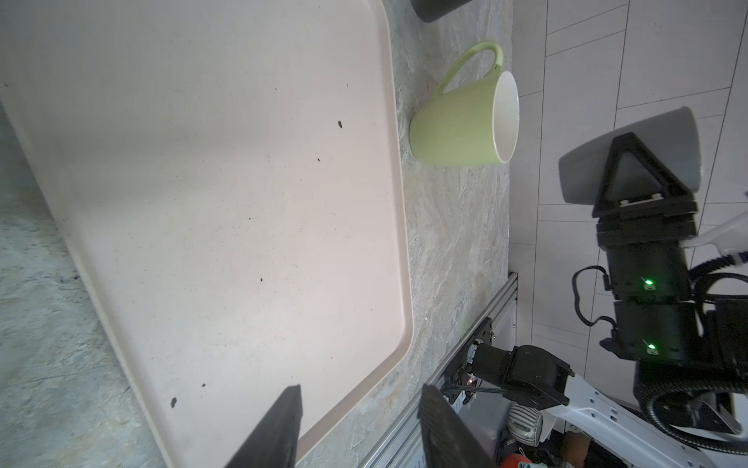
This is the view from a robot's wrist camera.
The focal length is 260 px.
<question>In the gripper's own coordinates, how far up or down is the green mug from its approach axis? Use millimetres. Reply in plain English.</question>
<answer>Shift 77 mm up to line up.</answer>
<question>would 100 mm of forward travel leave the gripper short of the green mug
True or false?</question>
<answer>true</answer>
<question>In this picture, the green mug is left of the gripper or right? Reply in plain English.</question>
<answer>I'd say right.</answer>
